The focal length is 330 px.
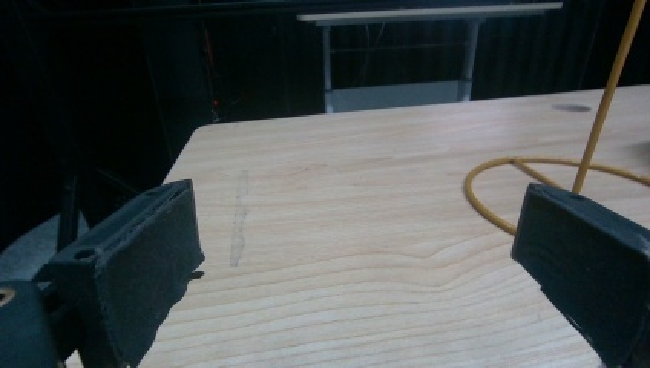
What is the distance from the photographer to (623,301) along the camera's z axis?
6.3 centimetres

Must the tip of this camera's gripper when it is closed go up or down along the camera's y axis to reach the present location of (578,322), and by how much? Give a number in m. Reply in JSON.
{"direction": "down", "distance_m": 0.024}

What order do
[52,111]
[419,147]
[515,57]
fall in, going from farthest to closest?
[515,57] > [52,111] > [419,147]

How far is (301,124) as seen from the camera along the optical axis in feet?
1.573

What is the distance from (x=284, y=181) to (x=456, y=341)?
0.674 feet

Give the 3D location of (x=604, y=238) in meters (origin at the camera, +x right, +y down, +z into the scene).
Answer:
(0.057, 0.011, 0.067)

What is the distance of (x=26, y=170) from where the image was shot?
3.537 feet

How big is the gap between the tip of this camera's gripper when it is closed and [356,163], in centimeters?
23.9

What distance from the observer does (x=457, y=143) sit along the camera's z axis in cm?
38.5

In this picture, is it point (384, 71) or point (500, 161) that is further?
point (384, 71)

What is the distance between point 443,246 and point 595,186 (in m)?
0.166

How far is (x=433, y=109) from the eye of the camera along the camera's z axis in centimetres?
52.1

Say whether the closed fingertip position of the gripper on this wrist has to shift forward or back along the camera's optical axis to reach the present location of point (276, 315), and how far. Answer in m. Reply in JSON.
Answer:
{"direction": "forward", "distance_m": 0.063}

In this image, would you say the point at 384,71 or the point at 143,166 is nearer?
the point at 143,166

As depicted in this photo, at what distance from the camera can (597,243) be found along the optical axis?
0.069 meters

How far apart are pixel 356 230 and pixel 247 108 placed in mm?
1764

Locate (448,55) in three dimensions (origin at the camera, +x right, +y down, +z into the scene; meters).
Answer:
(0.699, -0.715, 1.851)

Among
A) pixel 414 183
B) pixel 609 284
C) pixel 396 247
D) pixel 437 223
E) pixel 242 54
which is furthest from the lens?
pixel 242 54

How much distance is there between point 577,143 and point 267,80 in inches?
59.21

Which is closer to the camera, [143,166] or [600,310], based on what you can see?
[600,310]

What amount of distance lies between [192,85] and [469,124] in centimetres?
118.5

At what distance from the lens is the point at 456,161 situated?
1.109 feet

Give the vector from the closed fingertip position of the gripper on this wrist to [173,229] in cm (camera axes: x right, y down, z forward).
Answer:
(-4.7, 0.4, -3.3)

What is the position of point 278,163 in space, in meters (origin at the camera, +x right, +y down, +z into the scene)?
(-0.049, -0.022, 0.360)

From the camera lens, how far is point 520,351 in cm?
14.9

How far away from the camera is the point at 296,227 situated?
9.74 inches

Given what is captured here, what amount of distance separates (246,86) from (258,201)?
1.677 m
